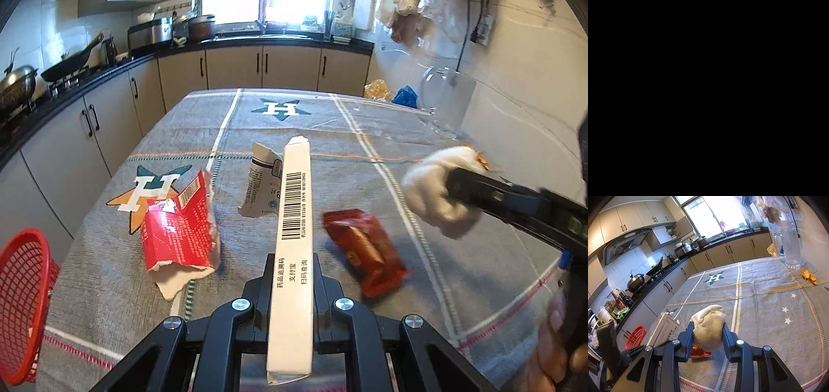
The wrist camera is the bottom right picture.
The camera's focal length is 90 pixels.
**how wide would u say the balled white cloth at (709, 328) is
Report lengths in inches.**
1.4 inches.

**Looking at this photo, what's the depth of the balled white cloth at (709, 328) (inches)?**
4.0 inches.

